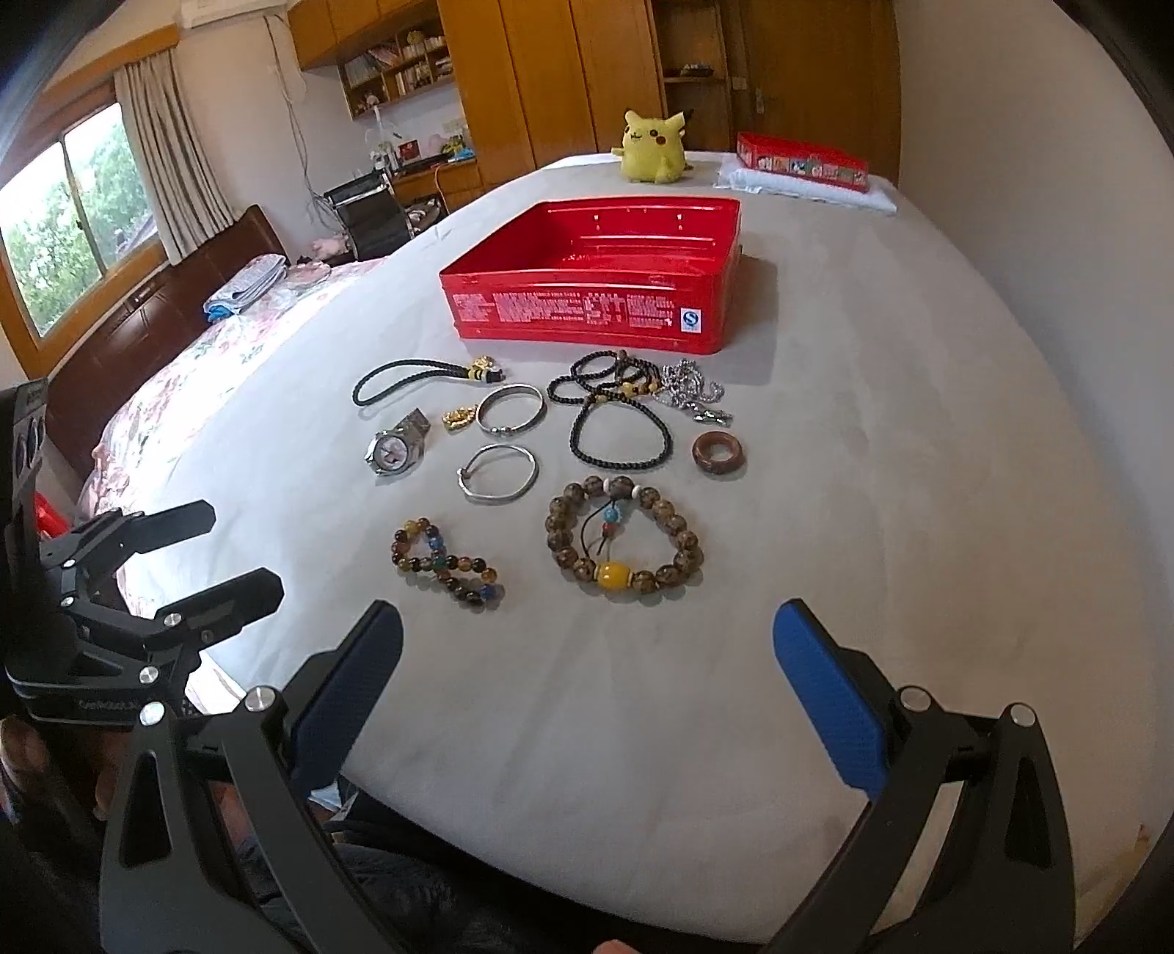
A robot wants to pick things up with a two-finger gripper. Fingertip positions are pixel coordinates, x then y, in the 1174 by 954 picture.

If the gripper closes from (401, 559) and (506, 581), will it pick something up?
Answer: No

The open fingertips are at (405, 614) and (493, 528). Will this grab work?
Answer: Yes

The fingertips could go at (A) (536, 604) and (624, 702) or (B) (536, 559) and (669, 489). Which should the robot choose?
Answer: B

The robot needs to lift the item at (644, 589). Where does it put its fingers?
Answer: [[538, 545], [695, 520]]

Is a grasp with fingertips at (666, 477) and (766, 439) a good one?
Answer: Yes

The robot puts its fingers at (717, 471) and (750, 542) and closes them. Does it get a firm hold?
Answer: No

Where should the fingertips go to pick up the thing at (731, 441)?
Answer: [[674, 452], [759, 460]]

